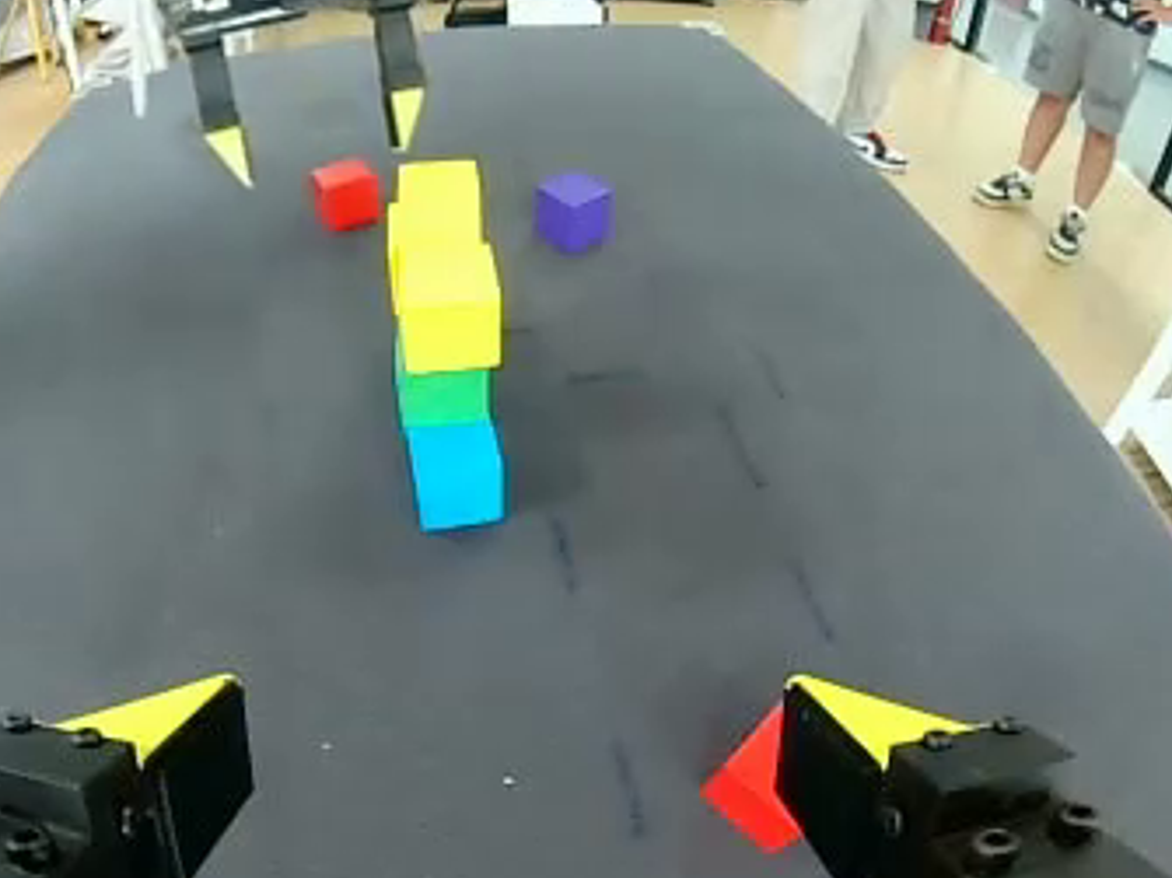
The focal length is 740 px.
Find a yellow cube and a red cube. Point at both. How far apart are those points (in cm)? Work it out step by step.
Yellow cube: pixel (453, 295), depth ≈ 21.7 cm
Red cube: pixel (351, 201), depth ≈ 39.7 cm
Difference in the image plane ≈ 12.2 cm
Depth difference = 39.7 − 21.7 = 18.0 cm
Straight-line distance = √(difference in the image plane² + depth difference²) = √(12.2² + 18.0²) = 21.7 cm
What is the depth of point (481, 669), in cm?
23.0
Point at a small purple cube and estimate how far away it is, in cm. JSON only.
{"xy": [568, 201], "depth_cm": 37.6}
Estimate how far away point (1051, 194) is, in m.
2.092
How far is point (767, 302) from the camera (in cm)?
36.3
